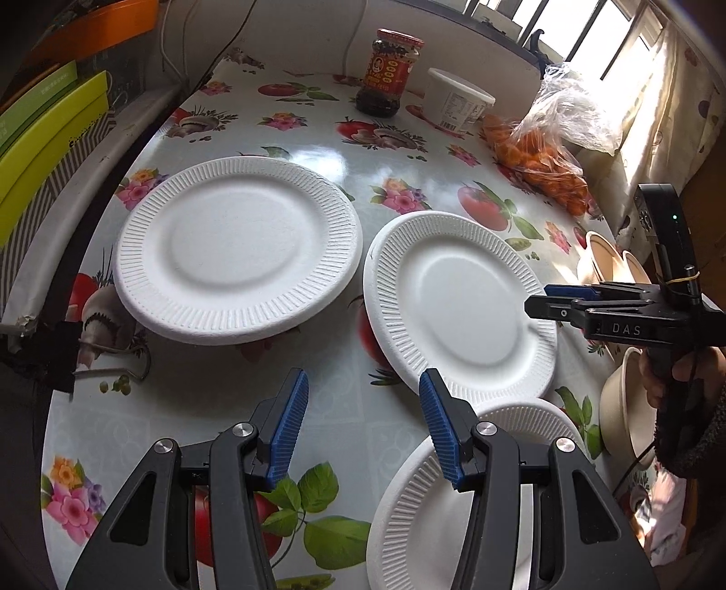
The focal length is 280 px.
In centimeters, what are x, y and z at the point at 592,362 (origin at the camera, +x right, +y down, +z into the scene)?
(24.8, 6.2, 21.8)

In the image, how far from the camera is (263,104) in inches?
11.38

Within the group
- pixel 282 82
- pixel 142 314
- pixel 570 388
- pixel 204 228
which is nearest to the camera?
pixel 142 314

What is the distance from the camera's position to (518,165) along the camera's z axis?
35.4 centimetres

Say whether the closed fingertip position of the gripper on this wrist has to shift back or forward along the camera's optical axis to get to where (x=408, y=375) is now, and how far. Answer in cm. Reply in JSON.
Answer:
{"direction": "forward", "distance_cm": 2.1}

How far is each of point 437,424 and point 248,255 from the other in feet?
0.483

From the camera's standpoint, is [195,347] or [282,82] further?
[282,82]

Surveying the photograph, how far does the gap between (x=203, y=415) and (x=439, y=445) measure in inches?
4.70

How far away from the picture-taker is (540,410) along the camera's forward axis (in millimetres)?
145

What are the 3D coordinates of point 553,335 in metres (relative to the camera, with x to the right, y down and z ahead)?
(0.165, 0.026, 0.197)

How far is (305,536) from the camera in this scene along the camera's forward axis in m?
0.107

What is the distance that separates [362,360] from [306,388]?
2.08 inches

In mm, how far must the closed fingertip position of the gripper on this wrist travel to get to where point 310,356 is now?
39

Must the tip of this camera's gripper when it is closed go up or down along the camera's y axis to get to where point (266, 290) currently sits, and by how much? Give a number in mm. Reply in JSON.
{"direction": "up", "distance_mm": 43}

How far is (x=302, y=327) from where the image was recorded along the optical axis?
0.535ft

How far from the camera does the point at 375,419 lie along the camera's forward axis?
0.148 metres

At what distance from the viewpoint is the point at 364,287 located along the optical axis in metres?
0.174

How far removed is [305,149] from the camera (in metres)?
0.248

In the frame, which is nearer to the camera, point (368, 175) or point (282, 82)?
point (368, 175)

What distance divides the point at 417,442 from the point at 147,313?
16.7 cm

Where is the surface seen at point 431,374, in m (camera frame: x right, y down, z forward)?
(0.029, 0.029, 0.110)

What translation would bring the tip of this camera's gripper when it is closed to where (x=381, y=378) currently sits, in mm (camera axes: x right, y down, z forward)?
(12, 9, 30)

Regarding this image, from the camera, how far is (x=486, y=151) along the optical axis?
15.13 inches

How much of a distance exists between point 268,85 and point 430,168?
0.310 m

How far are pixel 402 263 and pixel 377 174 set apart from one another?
11.3cm

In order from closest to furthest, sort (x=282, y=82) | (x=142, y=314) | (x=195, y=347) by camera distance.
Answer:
1. (x=142, y=314)
2. (x=195, y=347)
3. (x=282, y=82)

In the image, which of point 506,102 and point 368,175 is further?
point 506,102
